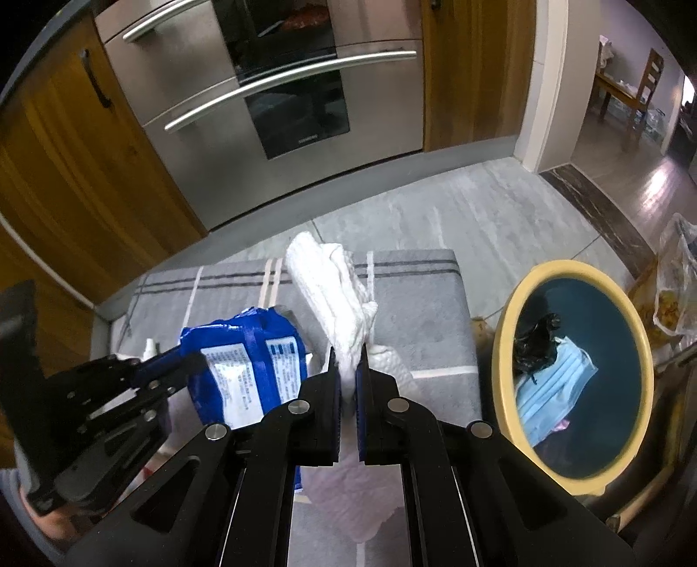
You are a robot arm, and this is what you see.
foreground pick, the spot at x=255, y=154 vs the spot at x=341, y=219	The spot at x=255, y=154
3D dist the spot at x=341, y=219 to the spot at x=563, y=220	66 cm
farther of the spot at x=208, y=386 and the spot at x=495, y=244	The spot at x=495, y=244
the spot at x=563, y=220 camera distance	59 cm
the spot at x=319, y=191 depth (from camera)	63 cm
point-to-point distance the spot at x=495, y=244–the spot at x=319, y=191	45 cm
